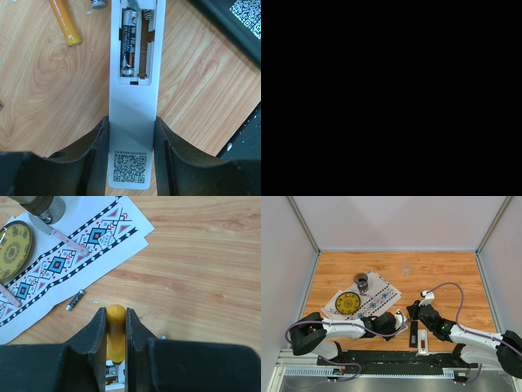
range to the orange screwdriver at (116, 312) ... 127 mm
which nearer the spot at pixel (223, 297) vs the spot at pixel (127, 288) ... the spot at pixel (223, 297)
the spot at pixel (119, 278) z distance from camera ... 278 mm
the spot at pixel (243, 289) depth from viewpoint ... 219 mm
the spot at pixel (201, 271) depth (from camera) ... 240 mm
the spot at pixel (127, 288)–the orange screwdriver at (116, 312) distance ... 143 mm
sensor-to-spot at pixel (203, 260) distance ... 243 mm
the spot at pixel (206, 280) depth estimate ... 235 mm
